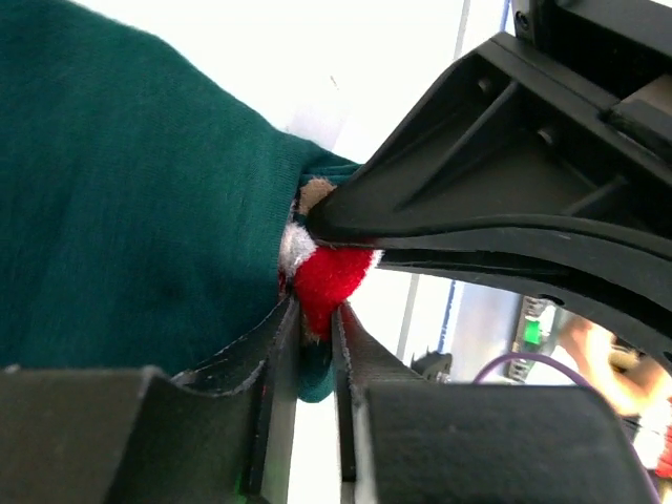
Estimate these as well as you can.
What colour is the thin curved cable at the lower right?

The thin curved cable is purple.

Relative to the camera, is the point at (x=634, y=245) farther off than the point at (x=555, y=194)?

No.

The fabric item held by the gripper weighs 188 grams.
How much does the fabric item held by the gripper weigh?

The fabric item weighs 188 grams.

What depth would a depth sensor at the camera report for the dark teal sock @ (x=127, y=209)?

Along the camera's viewing axis, the dark teal sock @ (x=127, y=209) is 9.7 centimetres out.

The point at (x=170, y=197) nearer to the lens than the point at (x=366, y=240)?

Yes.

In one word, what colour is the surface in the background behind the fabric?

White

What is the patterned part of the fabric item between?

It is between the black gripper jaws.

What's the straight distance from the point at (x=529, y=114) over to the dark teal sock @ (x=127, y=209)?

From the point at (x=529, y=114) to the dark teal sock @ (x=127, y=209) it is 10.7 centimetres.

